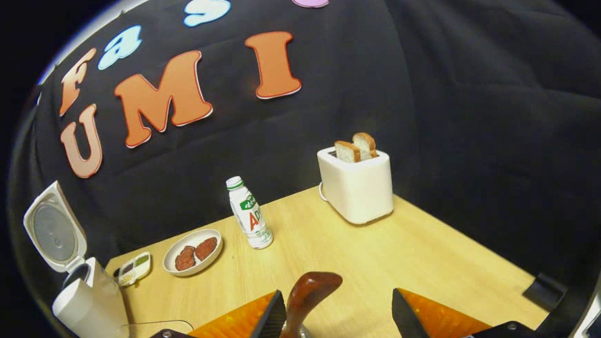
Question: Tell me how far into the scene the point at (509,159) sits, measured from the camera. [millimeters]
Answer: 460 millimeters

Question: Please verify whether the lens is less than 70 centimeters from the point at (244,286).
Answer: yes

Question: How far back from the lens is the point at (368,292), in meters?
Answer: 0.278 meters

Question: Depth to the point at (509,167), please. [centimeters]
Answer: 46.4 centimeters

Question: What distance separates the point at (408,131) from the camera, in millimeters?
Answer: 877 millimeters

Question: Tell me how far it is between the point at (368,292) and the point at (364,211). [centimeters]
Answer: 21.1 centimeters

